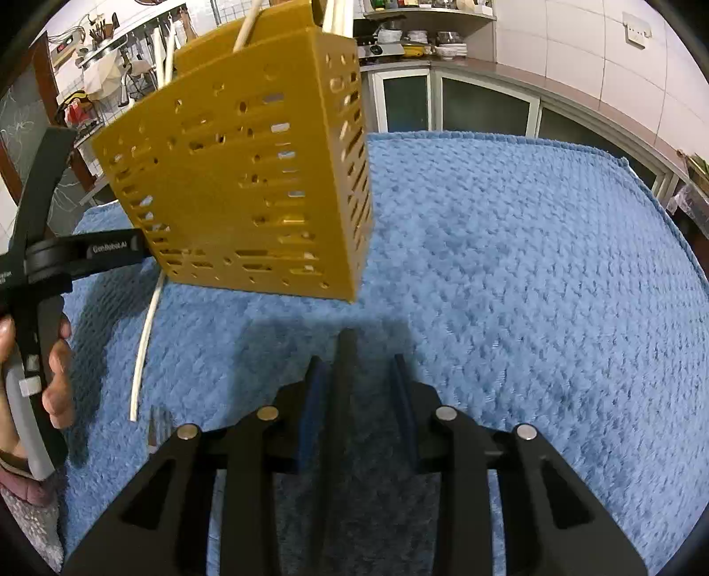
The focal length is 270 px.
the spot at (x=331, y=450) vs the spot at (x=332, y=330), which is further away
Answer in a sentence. The spot at (x=332, y=330) is deeper.
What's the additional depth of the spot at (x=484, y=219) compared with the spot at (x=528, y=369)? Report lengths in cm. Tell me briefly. Close to 6.7 cm.
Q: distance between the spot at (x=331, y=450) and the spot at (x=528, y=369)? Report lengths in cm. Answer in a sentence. I'd say 10.2 cm.
